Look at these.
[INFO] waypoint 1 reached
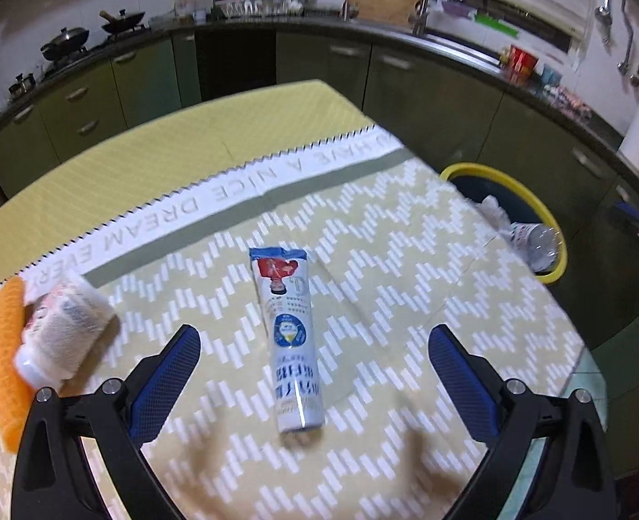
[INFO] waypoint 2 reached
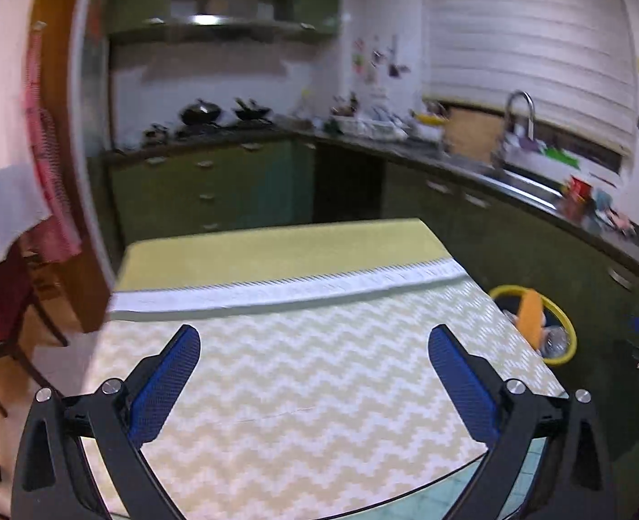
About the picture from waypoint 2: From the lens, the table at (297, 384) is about 27.9cm away.
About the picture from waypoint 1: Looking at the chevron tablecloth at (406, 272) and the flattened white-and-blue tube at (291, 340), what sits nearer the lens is the flattened white-and-blue tube.
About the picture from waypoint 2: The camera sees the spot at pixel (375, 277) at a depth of 45.4cm.
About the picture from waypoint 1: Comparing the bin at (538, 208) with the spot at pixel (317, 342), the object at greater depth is the bin at (538, 208).
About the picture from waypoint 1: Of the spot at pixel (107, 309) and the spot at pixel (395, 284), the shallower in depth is the spot at pixel (107, 309).
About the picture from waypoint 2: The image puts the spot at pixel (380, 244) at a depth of 53.5cm.
